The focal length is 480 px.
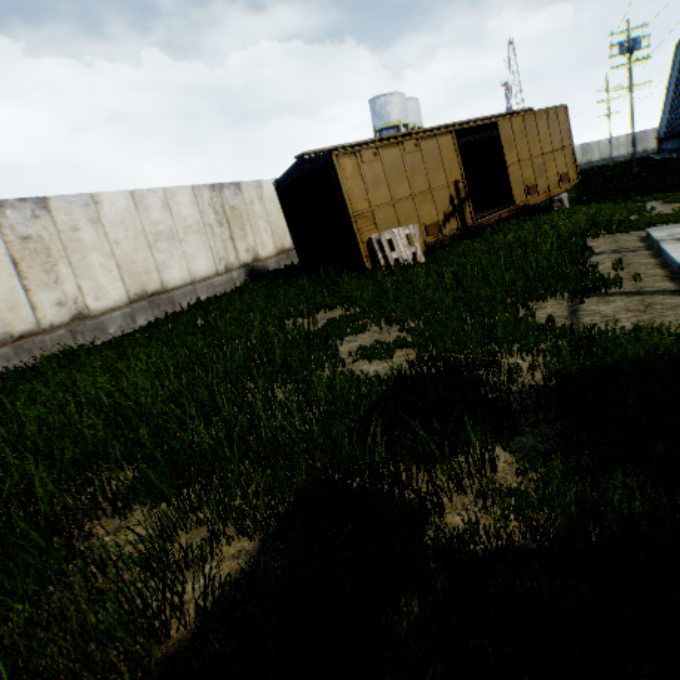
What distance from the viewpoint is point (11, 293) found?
422 inches

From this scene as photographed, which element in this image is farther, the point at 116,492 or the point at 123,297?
the point at 123,297

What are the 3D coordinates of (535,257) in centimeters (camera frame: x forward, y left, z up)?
(992, -421, 177)

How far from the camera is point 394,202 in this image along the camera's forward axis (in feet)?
45.1

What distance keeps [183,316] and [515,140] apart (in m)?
13.4

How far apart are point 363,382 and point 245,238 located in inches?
513

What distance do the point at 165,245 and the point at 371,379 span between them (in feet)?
35.5

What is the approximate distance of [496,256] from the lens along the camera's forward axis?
11.0 m

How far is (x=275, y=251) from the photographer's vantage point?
63.3 ft

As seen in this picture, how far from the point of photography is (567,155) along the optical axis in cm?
1946

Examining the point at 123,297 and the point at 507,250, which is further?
the point at 123,297

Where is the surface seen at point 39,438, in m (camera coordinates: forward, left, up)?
(5.72, 3.44, -1.13)

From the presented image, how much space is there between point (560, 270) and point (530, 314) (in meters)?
2.32

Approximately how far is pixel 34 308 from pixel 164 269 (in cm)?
388

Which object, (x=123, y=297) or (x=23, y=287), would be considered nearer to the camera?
(x=23, y=287)

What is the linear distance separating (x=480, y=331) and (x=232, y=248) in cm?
1248

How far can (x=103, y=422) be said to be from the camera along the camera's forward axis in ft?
19.3

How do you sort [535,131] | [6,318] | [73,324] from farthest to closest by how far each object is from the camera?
[535,131] → [73,324] → [6,318]

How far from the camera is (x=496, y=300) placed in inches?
316

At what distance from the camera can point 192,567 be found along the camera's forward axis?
11.3 ft

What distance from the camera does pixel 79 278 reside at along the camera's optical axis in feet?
39.6

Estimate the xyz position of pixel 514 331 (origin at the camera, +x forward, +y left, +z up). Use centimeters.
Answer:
(655, -247, 12)

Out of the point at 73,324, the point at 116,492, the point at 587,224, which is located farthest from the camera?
the point at 587,224
